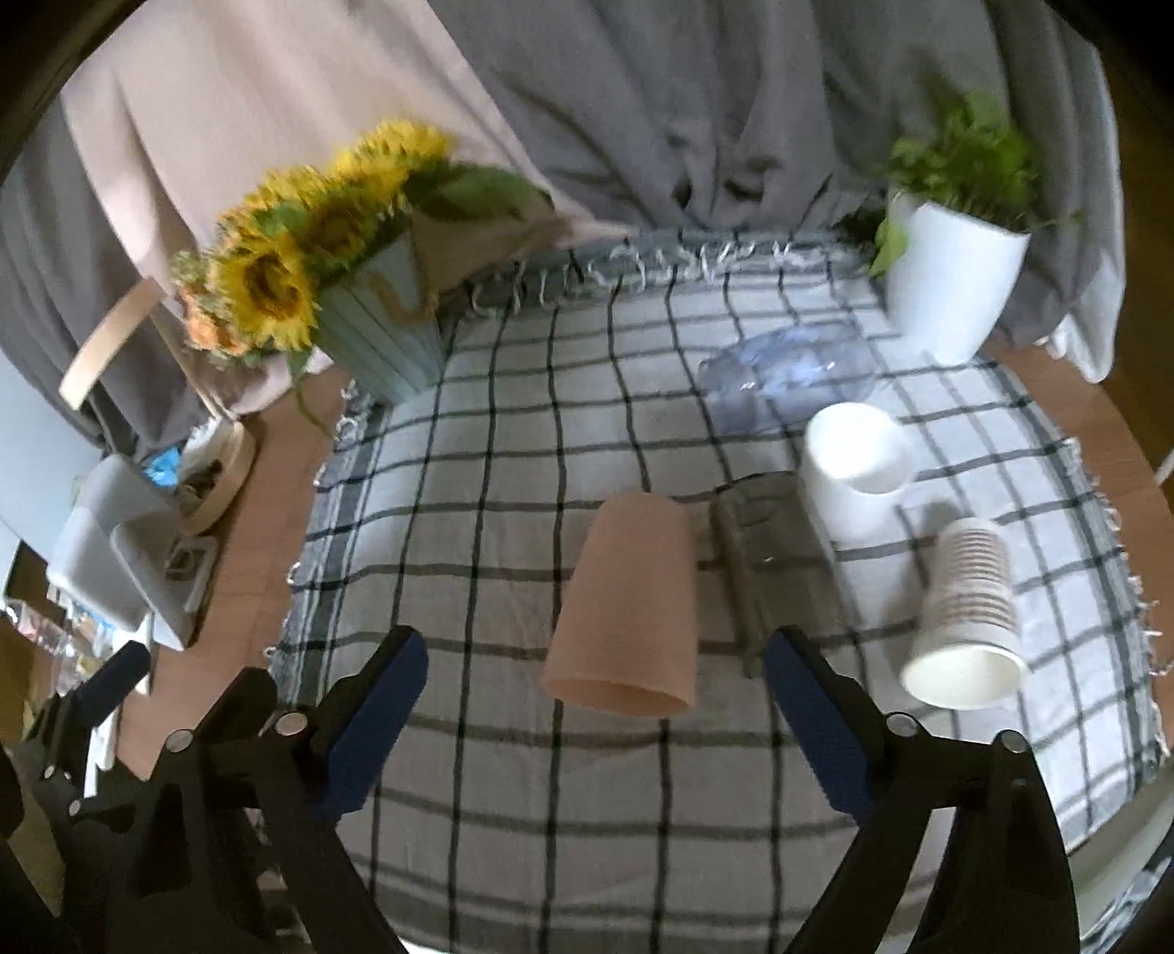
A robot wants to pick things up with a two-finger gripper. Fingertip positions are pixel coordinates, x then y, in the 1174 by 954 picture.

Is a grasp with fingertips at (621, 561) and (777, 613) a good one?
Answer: No

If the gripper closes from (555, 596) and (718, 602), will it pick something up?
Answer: Yes

